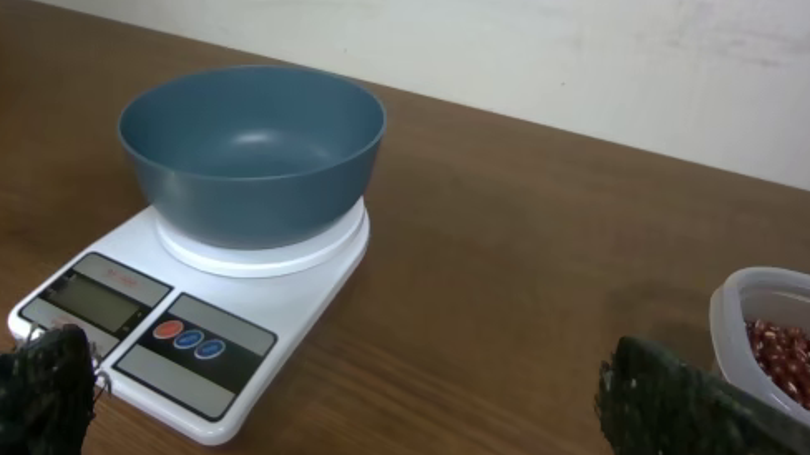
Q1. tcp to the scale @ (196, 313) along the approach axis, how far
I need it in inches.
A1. Approximately 6.6 inches

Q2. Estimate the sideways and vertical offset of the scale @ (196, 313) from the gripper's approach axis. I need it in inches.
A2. Left: 3.6 inches, down: 5.3 inches

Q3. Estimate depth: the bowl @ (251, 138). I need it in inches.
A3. Approximately 16.7 inches

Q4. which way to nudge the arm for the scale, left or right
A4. Left

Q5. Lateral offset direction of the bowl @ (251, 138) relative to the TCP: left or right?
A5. Left

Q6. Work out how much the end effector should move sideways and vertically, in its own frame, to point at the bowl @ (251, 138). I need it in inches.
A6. Left: 3.3 inches, down: 3.5 inches

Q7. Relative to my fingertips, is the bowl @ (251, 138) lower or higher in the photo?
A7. Higher

